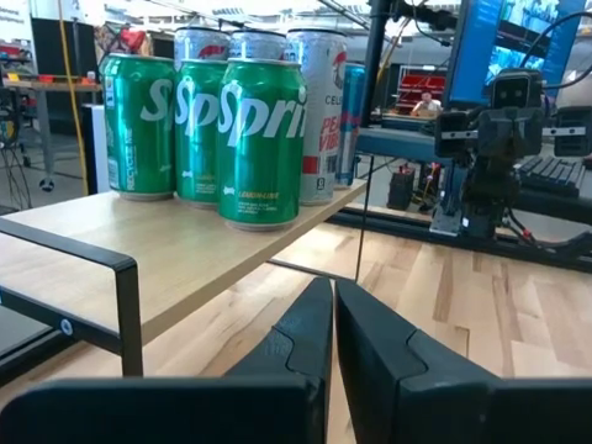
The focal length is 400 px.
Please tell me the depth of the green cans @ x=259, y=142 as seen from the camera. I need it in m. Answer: 0.277 m
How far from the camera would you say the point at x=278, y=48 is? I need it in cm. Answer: 37.0 cm
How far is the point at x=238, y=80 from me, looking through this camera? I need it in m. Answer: 0.271 m
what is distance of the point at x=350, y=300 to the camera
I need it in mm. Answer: 90 mm
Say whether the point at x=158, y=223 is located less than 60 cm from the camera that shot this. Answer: yes
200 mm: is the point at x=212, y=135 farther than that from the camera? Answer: yes
